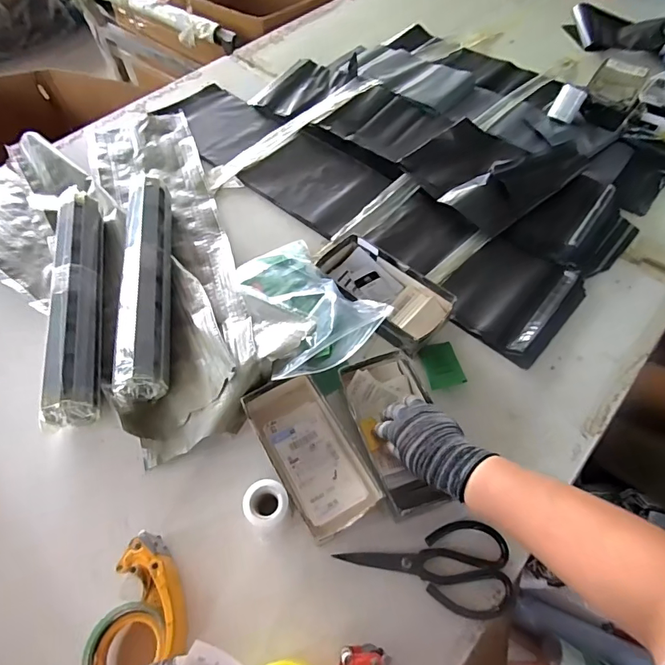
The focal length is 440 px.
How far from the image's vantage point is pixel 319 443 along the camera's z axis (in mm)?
624

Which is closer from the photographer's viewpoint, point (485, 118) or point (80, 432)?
point (80, 432)

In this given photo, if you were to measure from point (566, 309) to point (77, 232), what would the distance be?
0.859 metres

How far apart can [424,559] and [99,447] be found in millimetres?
480

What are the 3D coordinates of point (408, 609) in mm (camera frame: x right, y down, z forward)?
(91, 335, 520)

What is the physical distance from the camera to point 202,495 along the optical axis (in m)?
0.594

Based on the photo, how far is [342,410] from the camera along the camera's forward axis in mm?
611

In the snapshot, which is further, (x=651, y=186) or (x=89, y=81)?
(x=89, y=81)

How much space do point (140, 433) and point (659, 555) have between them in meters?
0.606

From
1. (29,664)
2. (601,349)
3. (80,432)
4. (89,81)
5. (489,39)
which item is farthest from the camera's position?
(89,81)

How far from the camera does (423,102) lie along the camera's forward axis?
1.061 meters

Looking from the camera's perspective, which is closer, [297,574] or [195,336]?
[297,574]

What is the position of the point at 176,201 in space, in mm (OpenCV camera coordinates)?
(-325, -272, 914)

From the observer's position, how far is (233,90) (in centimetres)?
112.7

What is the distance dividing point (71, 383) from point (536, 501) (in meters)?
0.603

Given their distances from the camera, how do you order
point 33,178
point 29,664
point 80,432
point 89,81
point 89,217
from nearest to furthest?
point 29,664 < point 80,432 < point 89,217 < point 33,178 < point 89,81

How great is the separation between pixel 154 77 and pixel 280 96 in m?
1.336

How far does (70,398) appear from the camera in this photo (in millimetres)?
600

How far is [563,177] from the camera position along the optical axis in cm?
88.6

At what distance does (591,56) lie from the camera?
1241mm

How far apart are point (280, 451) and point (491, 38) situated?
1.364 metres

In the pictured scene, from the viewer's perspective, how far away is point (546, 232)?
0.856m

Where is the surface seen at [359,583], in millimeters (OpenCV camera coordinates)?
(33, 311, 535)
